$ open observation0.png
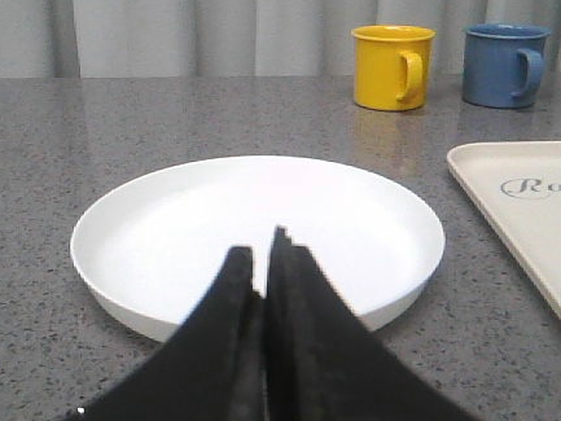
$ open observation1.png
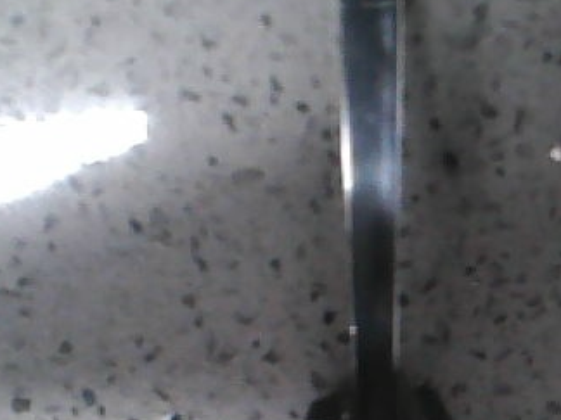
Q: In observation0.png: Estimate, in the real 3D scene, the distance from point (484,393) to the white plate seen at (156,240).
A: The distance from point (484,393) to the white plate seen at (156,240) is 18.5 cm.
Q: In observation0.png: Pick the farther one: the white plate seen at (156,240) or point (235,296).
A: As for the white plate seen at (156,240) and point (235,296), the farther away is the white plate seen at (156,240).
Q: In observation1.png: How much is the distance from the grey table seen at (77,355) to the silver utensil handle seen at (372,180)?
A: A straight line from the grey table seen at (77,355) to the silver utensil handle seen at (372,180) would be 4.7 cm long.
